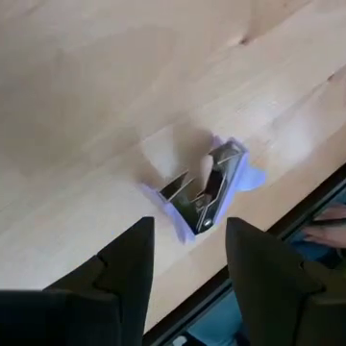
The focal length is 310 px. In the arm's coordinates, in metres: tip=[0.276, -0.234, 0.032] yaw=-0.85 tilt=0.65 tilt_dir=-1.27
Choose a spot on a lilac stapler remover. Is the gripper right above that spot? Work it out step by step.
Lilac stapler remover: at (208, 189)
Spot straight below the gripper: (127, 173)
Error right in the image ≈ 0.032 m
Error up in the image ≈ -0.012 m
Image right, in the arm's axes = (cos(yaw), sin(yaw)) = (cos(-0.85), sin(-0.85)) = (0.660, -0.751)
Image up, in the arm's axes = (-sin(yaw), cos(yaw)) = (0.751, 0.660)
Move = error right × image right + error up × image up = 0.032 × (0.660, -0.751) + (-0.012) × (0.751, 0.660) = (0.012, -0.032) m
Target = tip + move = (0.276, -0.234) + (0.012, -0.032) = (0.288, -0.266) m
Distance to move = √(0.012² + (-0.032)²) = 0.034 m
Lined up (within 0.02 m)? 0.034 ≥ 0.02, so no
